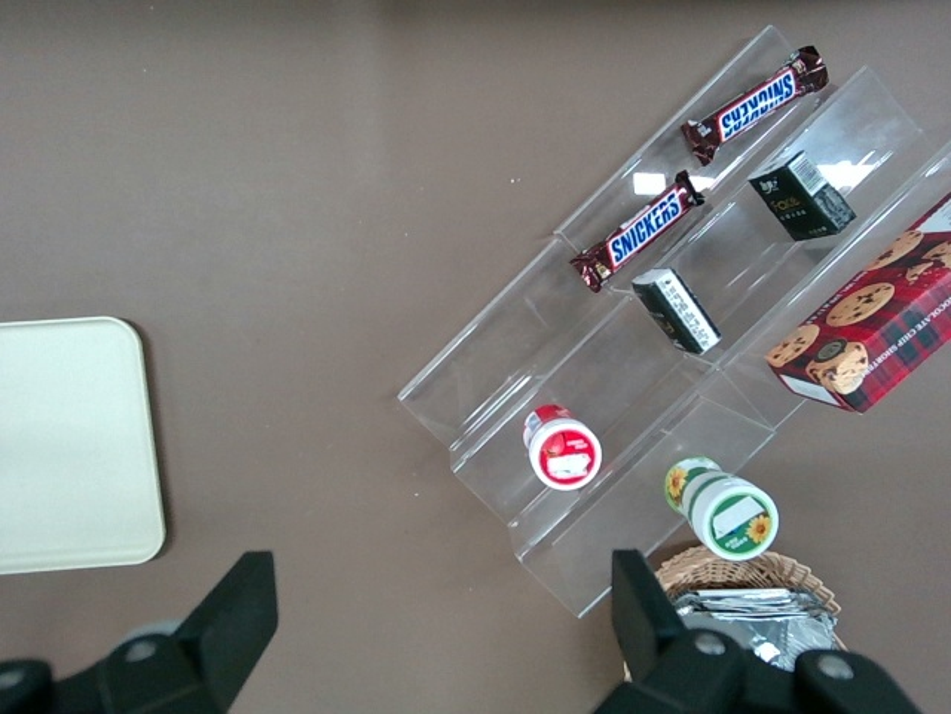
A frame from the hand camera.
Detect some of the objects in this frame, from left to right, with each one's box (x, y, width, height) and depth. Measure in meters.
clear plastic tiered rack: [400, 27, 533, 589]; 0.609 m
white cup with red label: [523, 405, 79, 86]; 0.401 m
brown chocolate bar: [571, 171, 133, 121]; 0.514 m
small black box: [633, 268, 88, 86]; 0.450 m
wicker basket: [657, 546, 184, 70]; 0.608 m
white cup with green label: [664, 457, 115, 104]; 0.392 m
small black box: [749, 152, 107, 89]; 0.467 m

